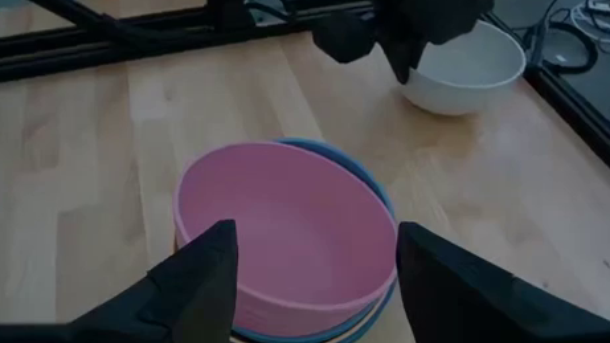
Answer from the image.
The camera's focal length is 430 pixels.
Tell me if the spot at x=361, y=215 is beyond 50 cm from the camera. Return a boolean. False
